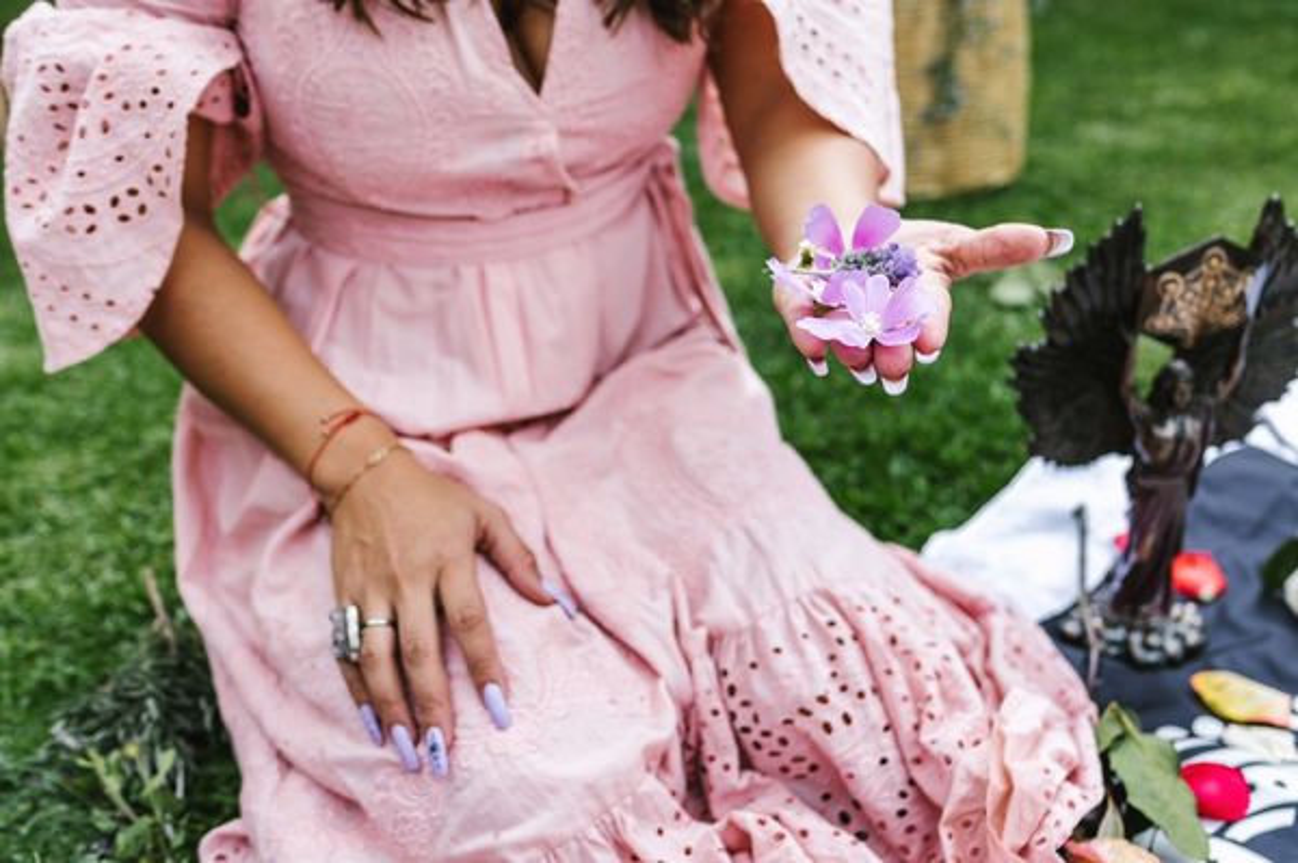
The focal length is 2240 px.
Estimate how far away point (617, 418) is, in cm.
135.2
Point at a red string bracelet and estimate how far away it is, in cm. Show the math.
Location: (332, 431)
Opposite edges: (308, 483), (353, 407)
Span in pixels = sqrt((353 - 308)^2 + (483 - 407)^2) = 88 px
Actual span: about 4.9 cm
Depth = focal length * actual span / span in pixels = 2240 * 4.9 / 88 = 124.7 cm
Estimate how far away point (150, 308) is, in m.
1.28
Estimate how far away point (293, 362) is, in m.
1.27
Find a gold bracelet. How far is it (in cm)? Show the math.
Location: (362, 472)
Opposite edges: (325, 509), (399, 442)
Span in pixels = sqrt((399 - 325)^2 + (509 - 442)^2) = 100 px
Actual span: about 5.5 cm
Depth = focal length * actual span / span in pixels = 2240 * 5.5 / 100 = 123.2 cm
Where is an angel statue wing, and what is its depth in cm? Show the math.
Location: (1087, 353)
Opposite edges: (1058, 461), (1132, 210)
Span in pixels = sqrt((1132 - 1058)^2 + (461 - 210)^2) = 262 px
Actual span: about 16.0 cm
Depth = focal length * actual span / span in pixels = 2240 * 16.0 / 262 = 136.8 cm
